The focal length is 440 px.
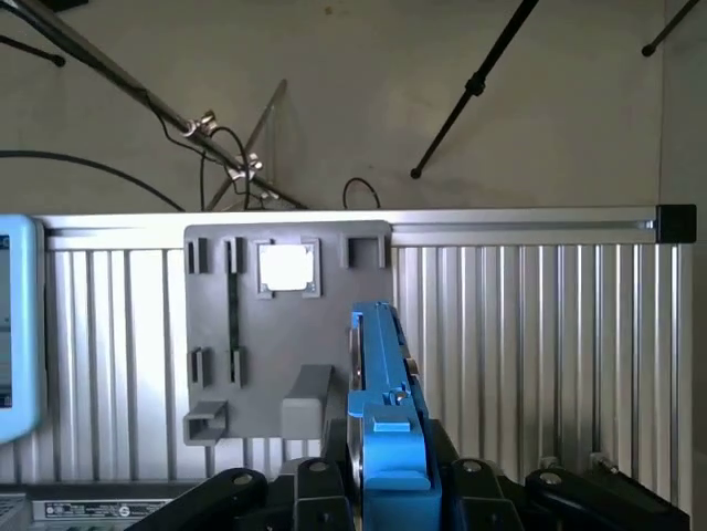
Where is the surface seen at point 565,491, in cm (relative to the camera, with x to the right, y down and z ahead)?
(4.6, 4.8, 9.3)

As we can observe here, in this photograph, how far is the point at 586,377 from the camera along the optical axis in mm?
441

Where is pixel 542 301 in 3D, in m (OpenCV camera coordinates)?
(0.194, 0.031, 0.441)

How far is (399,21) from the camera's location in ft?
4.216

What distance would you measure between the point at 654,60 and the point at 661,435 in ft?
4.225

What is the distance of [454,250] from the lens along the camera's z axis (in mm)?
441

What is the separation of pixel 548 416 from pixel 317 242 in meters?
0.294

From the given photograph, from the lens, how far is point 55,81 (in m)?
1.281

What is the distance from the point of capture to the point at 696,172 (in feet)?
3.779

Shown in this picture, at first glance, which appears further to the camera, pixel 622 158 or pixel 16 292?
pixel 622 158

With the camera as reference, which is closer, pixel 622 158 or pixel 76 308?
pixel 76 308

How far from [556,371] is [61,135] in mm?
1453

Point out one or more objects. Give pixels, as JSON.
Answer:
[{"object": "disk", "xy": [357, 356]}]

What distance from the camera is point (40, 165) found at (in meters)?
1.285

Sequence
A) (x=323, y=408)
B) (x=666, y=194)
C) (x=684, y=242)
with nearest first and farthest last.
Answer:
(x=323, y=408) → (x=684, y=242) → (x=666, y=194)

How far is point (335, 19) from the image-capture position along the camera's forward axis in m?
1.284

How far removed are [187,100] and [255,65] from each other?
0.746 feet

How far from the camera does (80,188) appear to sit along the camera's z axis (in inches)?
50.44
